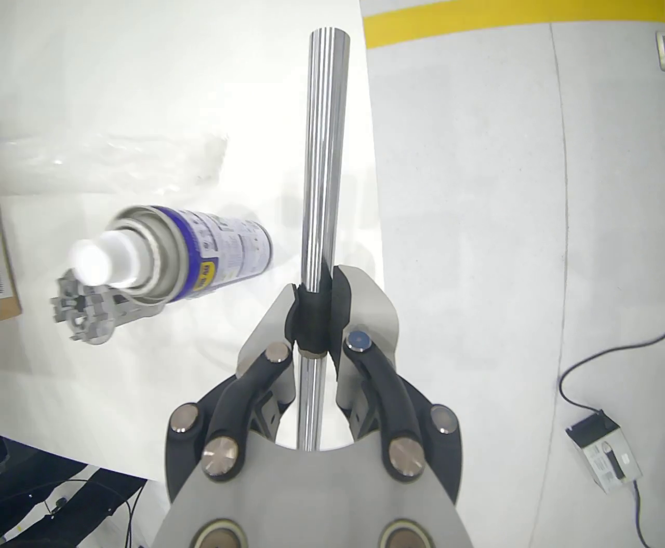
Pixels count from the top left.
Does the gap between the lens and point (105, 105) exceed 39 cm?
no
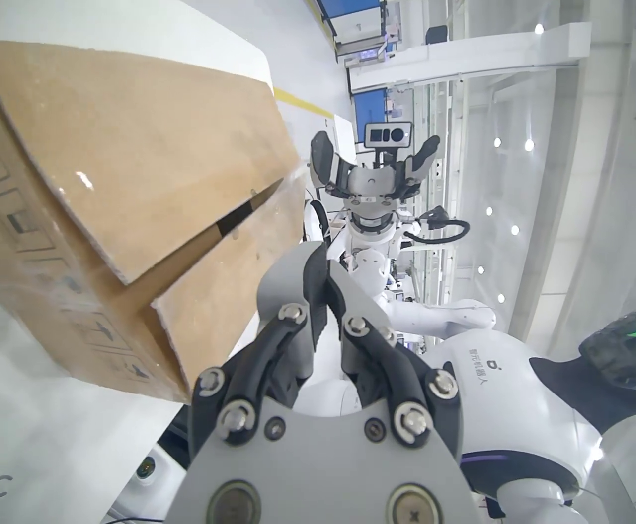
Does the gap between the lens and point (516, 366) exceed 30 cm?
yes
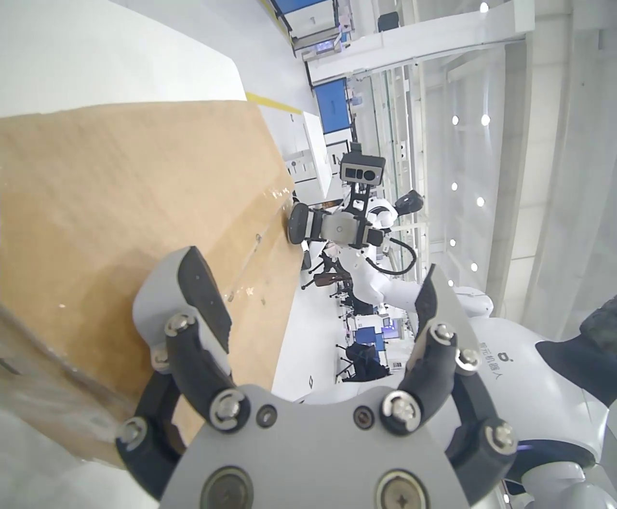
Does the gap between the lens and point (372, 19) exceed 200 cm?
yes
